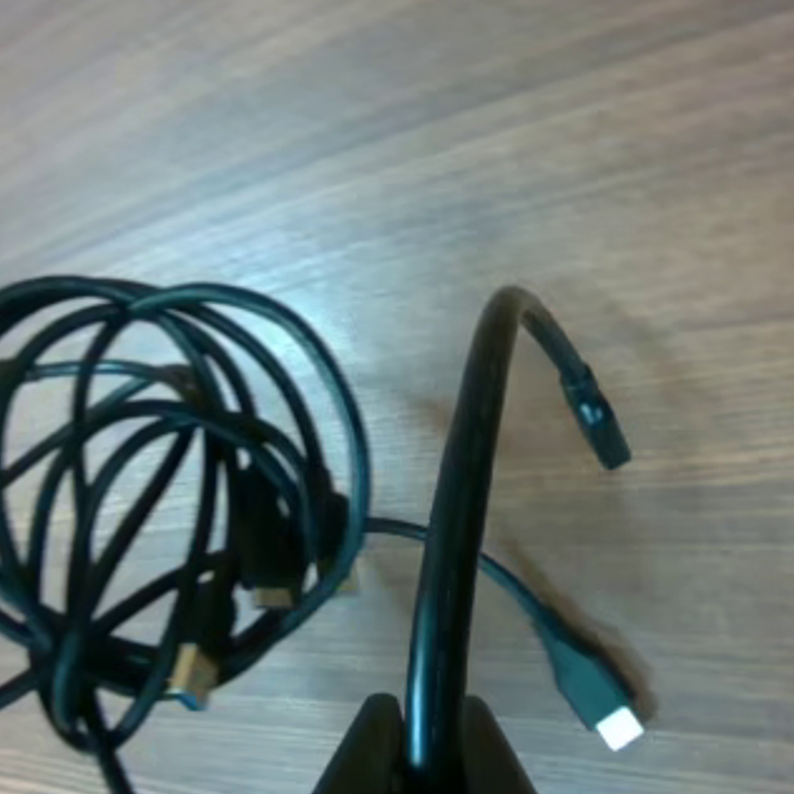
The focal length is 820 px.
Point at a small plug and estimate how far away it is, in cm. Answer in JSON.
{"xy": [596, 689], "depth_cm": 28.2}
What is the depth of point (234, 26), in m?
0.38
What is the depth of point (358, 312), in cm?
34.3
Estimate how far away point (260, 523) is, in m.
0.23
